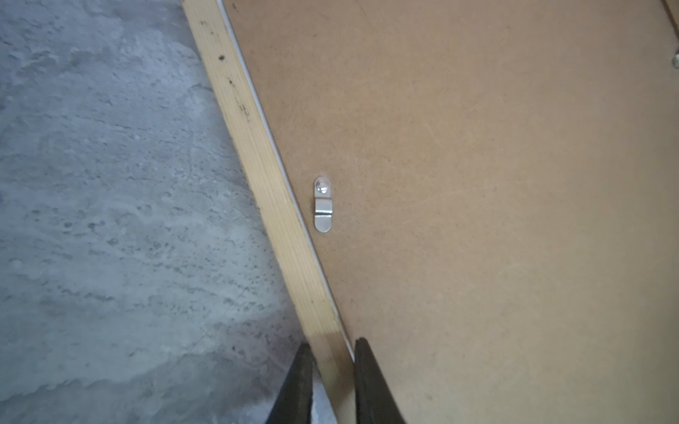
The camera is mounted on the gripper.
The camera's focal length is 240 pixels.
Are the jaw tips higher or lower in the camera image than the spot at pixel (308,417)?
higher
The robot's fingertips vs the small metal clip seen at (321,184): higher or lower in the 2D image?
lower
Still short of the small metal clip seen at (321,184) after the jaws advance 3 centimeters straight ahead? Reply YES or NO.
YES
